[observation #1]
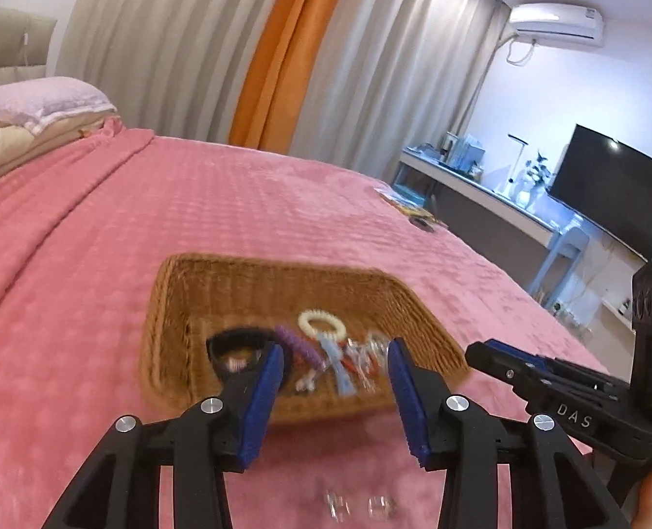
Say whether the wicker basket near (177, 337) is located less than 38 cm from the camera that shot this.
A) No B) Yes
B
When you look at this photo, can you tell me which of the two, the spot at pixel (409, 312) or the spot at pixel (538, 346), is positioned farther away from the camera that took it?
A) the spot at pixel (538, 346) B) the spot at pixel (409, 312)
A
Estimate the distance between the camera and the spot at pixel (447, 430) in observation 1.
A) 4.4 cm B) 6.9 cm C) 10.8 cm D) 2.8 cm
B
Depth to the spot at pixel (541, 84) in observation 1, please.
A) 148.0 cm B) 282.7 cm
A
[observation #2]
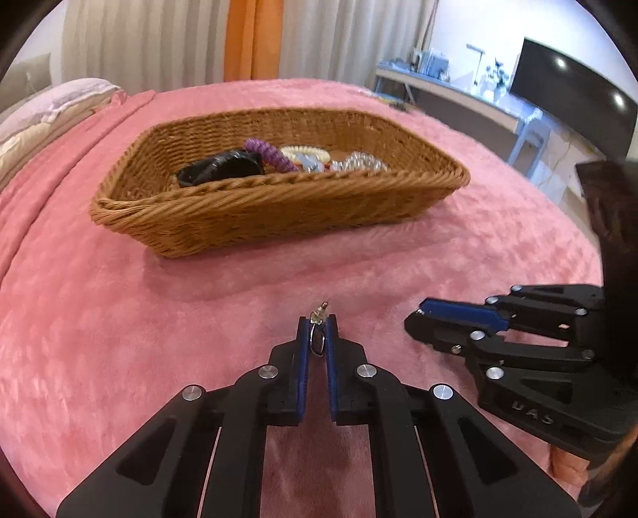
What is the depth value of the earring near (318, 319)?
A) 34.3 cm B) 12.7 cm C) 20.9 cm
B
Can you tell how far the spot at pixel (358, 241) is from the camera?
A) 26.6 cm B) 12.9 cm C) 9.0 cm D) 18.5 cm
D
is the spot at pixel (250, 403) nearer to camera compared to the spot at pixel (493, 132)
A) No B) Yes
B
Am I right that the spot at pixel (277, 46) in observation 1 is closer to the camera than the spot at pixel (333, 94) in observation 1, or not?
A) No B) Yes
B
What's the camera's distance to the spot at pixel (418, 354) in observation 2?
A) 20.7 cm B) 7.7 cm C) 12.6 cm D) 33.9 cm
C
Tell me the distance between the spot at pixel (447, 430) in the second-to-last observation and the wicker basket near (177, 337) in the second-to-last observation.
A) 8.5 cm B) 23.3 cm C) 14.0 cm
B
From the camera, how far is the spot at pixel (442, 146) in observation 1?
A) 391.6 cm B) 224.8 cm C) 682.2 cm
B
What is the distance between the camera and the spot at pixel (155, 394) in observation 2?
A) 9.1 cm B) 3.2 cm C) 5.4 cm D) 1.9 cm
A
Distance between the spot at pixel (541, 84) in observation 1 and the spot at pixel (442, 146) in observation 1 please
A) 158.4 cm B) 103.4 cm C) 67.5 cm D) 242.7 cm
B
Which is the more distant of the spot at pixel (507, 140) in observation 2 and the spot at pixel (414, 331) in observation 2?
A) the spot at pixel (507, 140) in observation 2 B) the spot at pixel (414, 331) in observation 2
A
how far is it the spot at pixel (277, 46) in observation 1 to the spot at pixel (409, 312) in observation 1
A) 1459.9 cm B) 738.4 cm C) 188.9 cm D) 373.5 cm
C
